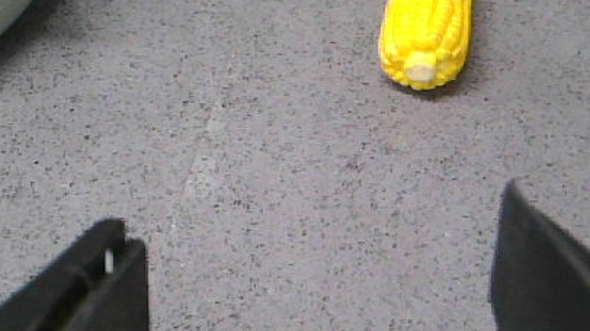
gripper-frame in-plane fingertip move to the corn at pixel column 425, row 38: Right by 62 millimetres; down by 50 millimetres.
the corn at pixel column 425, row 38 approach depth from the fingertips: 271 millimetres.
